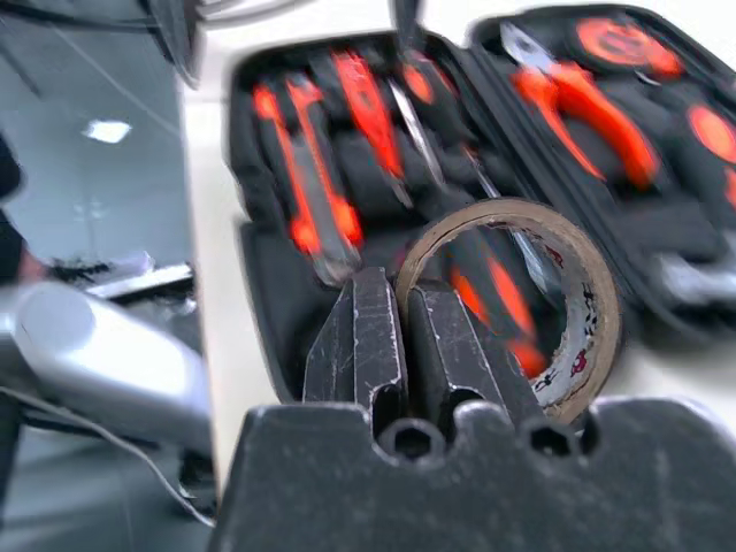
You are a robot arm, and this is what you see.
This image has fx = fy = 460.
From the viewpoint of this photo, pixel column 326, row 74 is 276 mm away.
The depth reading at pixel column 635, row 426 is 49 mm.
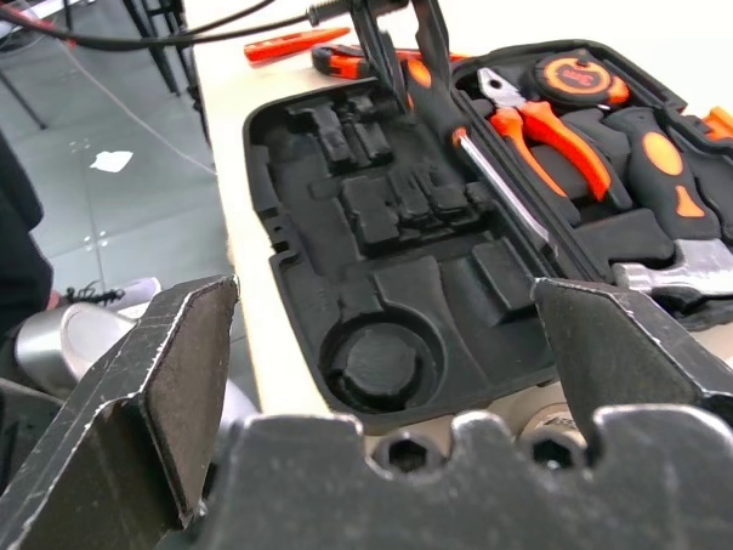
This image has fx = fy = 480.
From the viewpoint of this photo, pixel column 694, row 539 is 41 mm away.
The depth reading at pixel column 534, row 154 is 308 mm.
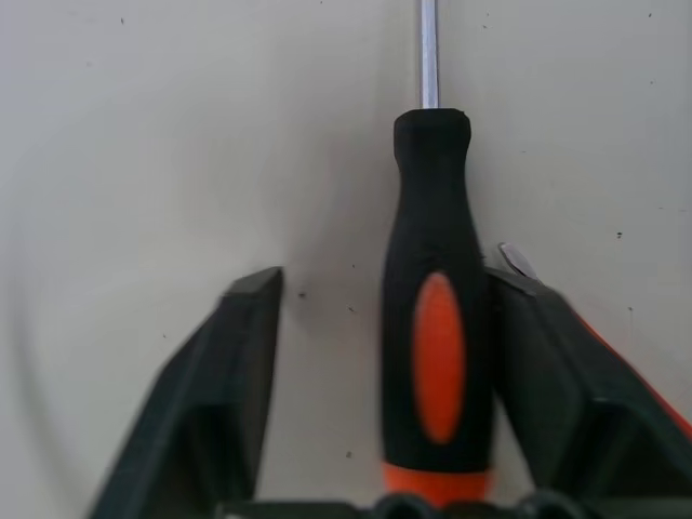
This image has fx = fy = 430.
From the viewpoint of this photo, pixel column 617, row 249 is 96 mm away.
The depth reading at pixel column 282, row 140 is 106 mm.
